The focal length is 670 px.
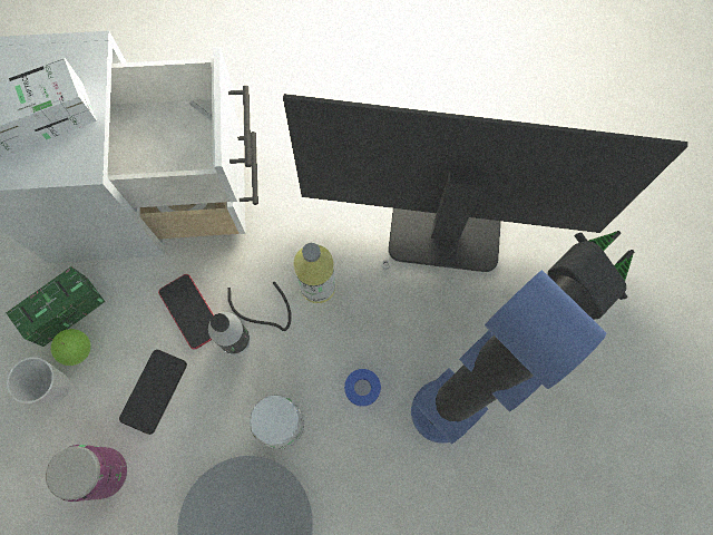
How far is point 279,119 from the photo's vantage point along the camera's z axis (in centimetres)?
142.6

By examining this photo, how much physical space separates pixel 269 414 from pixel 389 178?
451 mm

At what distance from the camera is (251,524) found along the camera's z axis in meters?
1.187

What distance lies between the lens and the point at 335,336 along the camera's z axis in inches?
50.78

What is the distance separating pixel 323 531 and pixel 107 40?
90.1 cm

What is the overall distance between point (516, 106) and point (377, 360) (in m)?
0.627

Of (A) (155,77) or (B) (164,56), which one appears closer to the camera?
(A) (155,77)

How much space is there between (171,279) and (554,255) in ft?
2.498

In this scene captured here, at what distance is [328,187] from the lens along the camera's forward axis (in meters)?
1.231

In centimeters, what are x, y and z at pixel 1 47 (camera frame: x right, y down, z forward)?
(-56.2, -34.9, 107.9)

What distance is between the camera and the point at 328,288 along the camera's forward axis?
123.4 centimetres

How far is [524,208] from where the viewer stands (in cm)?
120.8

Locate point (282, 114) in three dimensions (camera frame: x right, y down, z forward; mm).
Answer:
(-157, -325, 1430)

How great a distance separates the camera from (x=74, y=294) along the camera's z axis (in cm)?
123.0

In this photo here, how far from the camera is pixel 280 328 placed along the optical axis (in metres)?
1.288

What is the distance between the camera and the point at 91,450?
1106mm

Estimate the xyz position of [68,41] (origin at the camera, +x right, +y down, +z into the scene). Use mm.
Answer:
(-459, -360, 1082)

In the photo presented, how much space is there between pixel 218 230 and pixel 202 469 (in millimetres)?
446

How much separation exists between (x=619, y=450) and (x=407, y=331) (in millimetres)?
449
